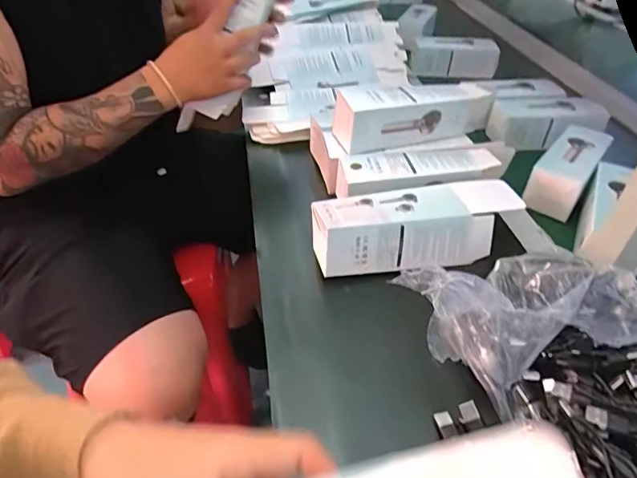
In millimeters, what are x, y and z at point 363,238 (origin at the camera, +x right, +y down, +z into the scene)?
(46, 0, 487)

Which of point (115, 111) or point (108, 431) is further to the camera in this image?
point (115, 111)

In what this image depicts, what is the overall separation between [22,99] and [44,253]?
0.209 m

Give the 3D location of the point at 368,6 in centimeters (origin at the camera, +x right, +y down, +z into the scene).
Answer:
(10.6, -49.2, 101.8)

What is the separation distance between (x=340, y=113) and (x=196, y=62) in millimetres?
209

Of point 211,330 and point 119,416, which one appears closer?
point 119,416

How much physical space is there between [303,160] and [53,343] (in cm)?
43.9

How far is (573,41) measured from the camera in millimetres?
1646

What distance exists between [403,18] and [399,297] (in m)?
0.823

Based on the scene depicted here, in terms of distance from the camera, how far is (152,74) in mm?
654

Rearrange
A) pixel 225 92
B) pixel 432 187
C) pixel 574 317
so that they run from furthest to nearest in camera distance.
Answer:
pixel 225 92 → pixel 432 187 → pixel 574 317

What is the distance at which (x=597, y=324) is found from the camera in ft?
1.201

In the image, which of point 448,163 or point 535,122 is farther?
point 535,122

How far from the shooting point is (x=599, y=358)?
36.3 cm

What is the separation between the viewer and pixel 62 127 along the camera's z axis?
61.8cm

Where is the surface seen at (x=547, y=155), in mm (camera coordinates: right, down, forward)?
(296, -107, 622)

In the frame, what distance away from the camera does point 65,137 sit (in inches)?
24.51

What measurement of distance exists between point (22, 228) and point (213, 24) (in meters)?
0.416

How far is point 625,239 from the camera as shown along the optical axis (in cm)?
42.1

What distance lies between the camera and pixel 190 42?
0.649 meters

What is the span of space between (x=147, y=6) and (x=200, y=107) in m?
0.461

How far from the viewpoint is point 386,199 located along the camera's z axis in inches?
20.58

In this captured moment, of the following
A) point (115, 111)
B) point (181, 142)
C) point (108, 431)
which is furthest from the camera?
point (181, 142)
